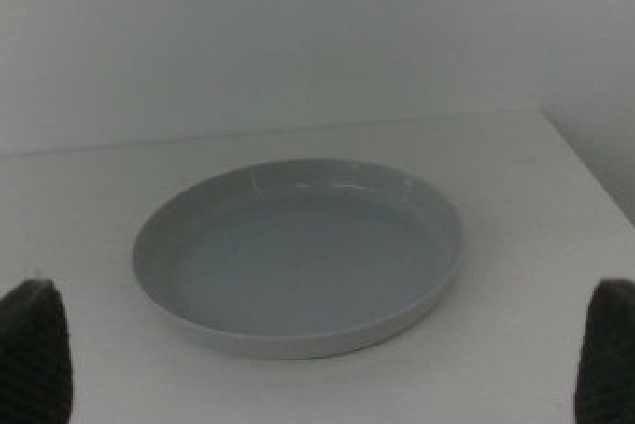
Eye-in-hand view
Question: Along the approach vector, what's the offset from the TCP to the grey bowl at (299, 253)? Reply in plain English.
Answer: Along the gripper's pointing direction, the grey bowl at (299, 253) lies ahead of the fingertips by 333 mm.

